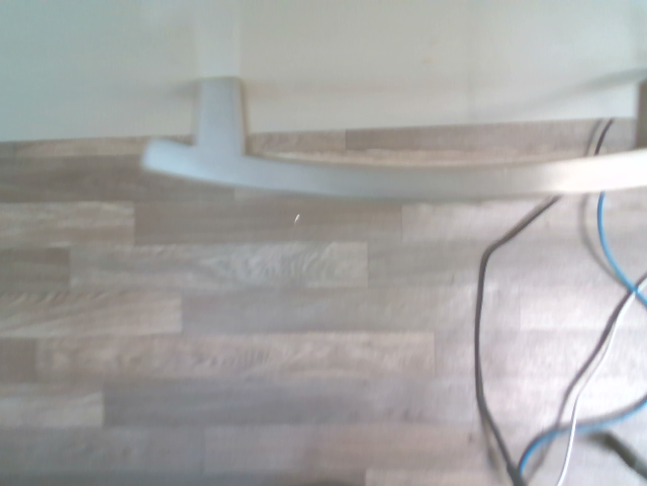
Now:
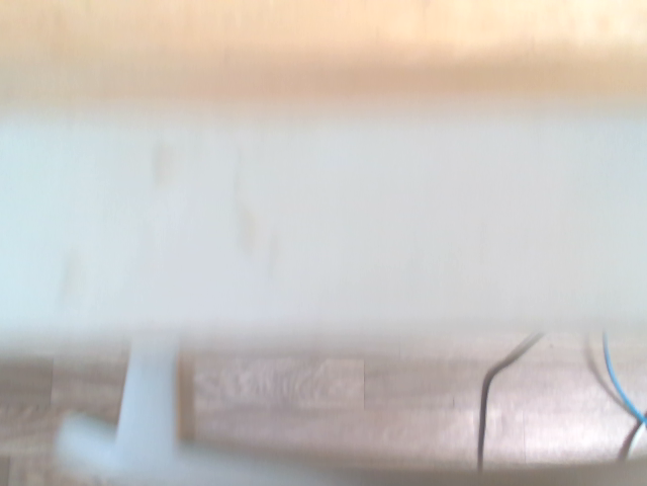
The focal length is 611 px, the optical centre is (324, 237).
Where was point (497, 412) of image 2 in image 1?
[494, 286]
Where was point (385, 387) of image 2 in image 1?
[388, 266]
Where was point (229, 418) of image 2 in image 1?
[241, 299]
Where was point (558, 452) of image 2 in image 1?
[551, 321]
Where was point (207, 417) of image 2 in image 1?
[220, 299]
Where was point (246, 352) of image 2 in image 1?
[254, 238]
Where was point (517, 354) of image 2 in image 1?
[514, 231]
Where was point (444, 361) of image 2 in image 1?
[444, 241]
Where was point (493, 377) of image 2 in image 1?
[491, 253]
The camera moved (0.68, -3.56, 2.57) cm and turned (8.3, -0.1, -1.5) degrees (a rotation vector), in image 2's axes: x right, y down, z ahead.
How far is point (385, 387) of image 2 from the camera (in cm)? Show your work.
Match in image 1: (388, 266)
Lens distortion: small
Corrected for the turn = (388, 266) rotated by (-8.3, 0.1, 1.5) degrees = (388, 358)
Shift in y = 358 - 387 = -29 px
Pixels from centre = 358 - 237 = 121 px
Depth = (focal length * move down - pixels from centre * move ahead) / shift = (611 * (-3.56) - 121 * 2.57) / (-29) = (-2175.16 - 310.97) / (-29) = -2486.13 / (-29) = 85.7 cm
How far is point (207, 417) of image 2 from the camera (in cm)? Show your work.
Match in image 1: (220, 299)
Lens distortion: small
Corrected for the turn = (220, 299) rotated by (-8.3, 0.1, 1.5) degrees = (216, 388)
Shift in y = 388 - 417 = -29 px
Pixels from centre = 388 - 237 = 151 px
Depth = (focal length * move down - pixels from centre * move ahead) / shift = (611 * (-3.56) - 151 * 2.57) / (-29) = (-2175.16 - 388.07) / (-29) = -2563.23 / (-29) = 88.4 cm
